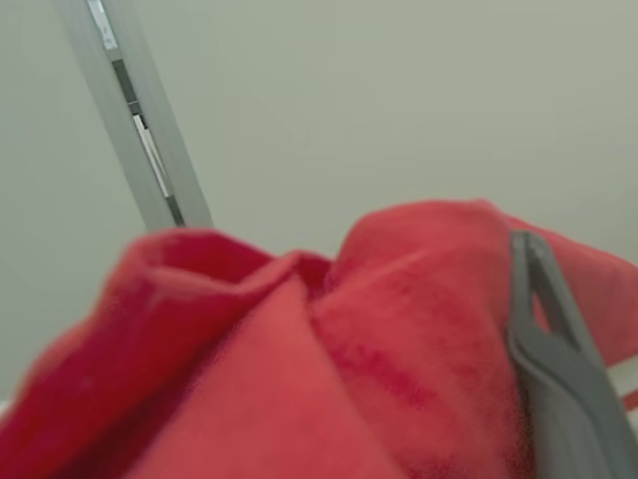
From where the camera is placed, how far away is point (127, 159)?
937 mm

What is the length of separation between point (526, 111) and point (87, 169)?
2.129 ft

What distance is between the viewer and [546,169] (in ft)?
3.486

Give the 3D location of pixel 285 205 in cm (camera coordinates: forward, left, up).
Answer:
(98.4, 4.5, 4.8)

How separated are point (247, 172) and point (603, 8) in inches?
25.75

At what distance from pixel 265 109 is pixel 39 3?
29.8 cm

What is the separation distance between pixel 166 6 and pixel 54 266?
366 millimetres

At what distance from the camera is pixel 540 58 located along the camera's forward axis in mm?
1032

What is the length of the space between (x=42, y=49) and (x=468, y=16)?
587mm

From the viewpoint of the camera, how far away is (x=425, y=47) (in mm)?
990

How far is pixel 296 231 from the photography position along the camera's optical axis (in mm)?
991

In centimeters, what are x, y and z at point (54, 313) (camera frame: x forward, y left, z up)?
(94.2, 32.9, -9.3)

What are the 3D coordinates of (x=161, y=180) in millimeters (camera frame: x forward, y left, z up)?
(949, 205, 80)

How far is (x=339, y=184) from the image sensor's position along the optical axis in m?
0.995

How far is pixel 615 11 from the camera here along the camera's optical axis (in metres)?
1.049

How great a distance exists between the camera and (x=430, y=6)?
3.222 feet

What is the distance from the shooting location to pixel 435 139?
101.4cm
